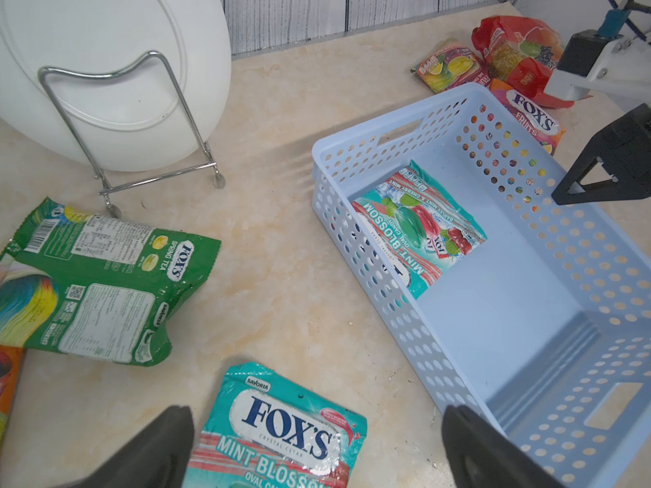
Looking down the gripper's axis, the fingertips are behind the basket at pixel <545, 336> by 177 millimetres.
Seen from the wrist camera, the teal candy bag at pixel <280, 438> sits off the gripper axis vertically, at 140 millimetres down.
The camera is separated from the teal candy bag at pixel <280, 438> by 228 millimetres.
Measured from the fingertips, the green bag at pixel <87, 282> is 252 millimetres away.
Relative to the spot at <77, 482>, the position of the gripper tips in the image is higher.
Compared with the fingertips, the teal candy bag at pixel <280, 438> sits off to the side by 25 millimetres left.
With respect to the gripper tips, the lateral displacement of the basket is 268 millimetres right.
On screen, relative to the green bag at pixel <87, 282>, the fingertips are lower.
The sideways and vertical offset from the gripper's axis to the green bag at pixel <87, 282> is 200 millimetres left and 40 millimetres down.
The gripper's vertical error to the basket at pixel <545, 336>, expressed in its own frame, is 126 millimetres down.
